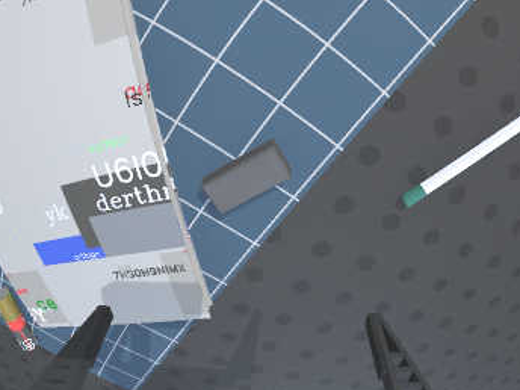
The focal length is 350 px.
| the battery at (14, 318) left-right offset from the gripper axis | left: 0.216 m |
| the pencil at (481, 148) left-right offset from the gripper axis | right: 0.137 m |
| the book at (65, 153) left-right offset from the gripper axis | left: 0.104 m |
| the point at (413, 268) left-right offset from the gripper axis | right: 0.113 m |
| the point at (303, 298) left-right offset from the gripper axis | right: 0.034 m |
| TCP to the pencil at (481, 148) along tool axis | 0.102 m |
